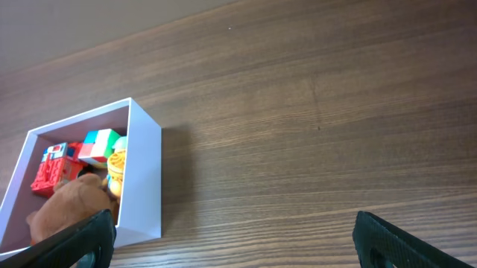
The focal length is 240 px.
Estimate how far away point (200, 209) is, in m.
0.343
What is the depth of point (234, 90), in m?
0.439
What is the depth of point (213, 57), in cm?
49.9
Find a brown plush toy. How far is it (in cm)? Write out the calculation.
Position in the image: (78, 199)
Edges: (27, 222), (101, 190)
Apparent span = √((101 - 27)² + (222 - 190)²) = 81 px
Actual span ≈ 10.6 cm
Depth = focal length × actual span / apparent span = 240 × 10.6 / 81 = 31.4 cm
